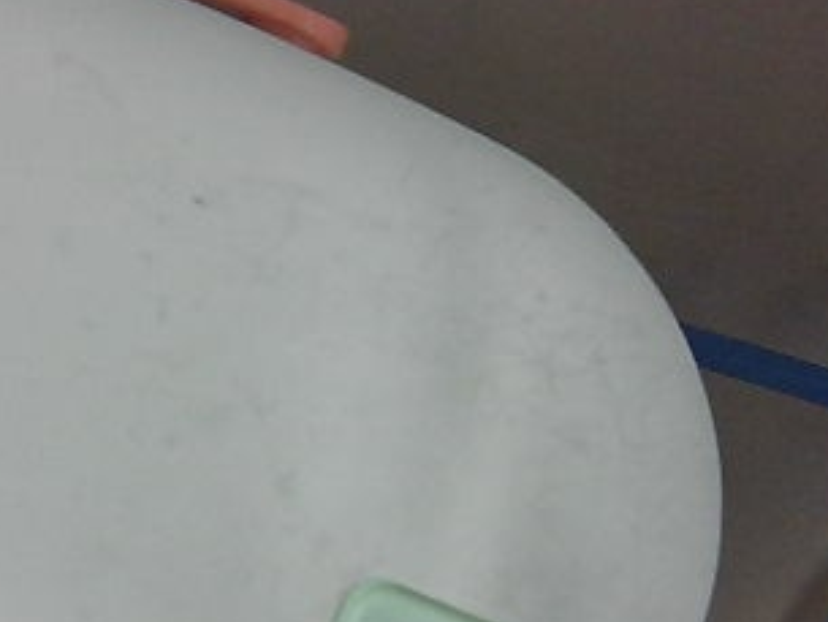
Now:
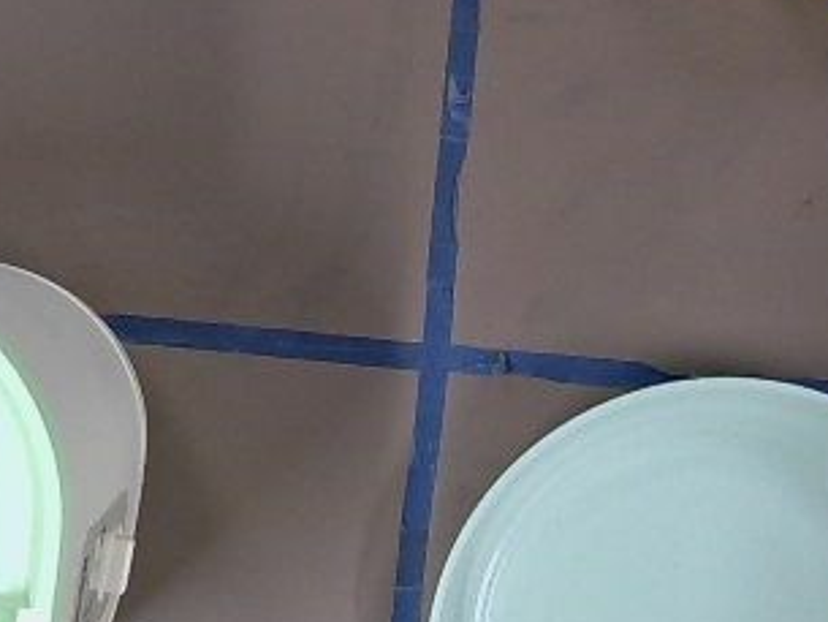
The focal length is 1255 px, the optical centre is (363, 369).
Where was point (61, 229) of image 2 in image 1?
hidden
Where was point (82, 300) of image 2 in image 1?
hidden
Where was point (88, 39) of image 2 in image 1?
out of view
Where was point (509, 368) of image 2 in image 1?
out of view
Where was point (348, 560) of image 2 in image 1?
out of view
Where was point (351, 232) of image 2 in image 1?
out of view
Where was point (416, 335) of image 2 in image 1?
out of view
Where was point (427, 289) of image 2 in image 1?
out of view
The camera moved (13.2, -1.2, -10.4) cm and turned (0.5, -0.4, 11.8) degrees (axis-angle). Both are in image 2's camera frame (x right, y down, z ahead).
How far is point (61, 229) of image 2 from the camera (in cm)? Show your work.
Match in image 1: hidden, so can't triangulate
Depth ≈ 44.8 cm
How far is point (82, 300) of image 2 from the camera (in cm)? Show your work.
Match in image 1: hidden, so can't triangulate
Depth ≈ 44.9 cm
